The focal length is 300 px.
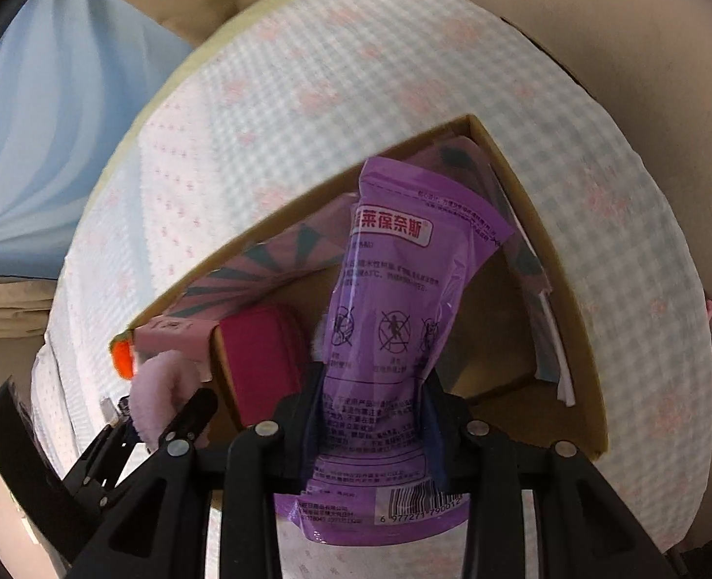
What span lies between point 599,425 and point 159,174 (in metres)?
0.52

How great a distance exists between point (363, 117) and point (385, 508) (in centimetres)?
26.6

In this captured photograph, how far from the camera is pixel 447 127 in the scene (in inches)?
4.40

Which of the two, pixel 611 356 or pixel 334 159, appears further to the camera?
pixel 334 159

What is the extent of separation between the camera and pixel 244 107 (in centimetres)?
28.3

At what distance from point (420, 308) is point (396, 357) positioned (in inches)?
0.74

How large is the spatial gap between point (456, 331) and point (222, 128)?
13.12 inches

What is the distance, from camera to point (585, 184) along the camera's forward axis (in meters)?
0.16

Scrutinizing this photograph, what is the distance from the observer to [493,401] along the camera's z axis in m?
0.18

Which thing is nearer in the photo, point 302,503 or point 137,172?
point 302,503

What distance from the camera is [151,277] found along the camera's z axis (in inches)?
13.33

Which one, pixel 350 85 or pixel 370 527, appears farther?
pixel 350 85

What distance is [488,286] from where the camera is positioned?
183 mm

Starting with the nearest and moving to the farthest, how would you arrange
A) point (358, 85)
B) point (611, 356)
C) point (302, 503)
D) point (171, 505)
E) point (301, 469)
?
point (171, 505) < point (301, 469) < point (302, 503) < point (611, 356) < point (358, 85)

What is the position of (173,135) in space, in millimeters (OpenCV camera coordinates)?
(-271, -226, 339)

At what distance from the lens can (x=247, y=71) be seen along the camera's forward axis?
0.29 m

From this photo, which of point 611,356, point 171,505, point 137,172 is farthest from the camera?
point 137,172

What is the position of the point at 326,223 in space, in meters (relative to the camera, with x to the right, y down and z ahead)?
(-0.016, -0.034, 0.153)

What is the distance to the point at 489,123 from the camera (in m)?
0.19

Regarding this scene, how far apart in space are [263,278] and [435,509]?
174mm

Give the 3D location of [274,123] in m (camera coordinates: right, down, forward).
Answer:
(-0.084, -0.168, 0.263)

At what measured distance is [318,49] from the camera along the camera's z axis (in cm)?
24.9

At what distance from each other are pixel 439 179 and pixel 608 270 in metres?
0.15
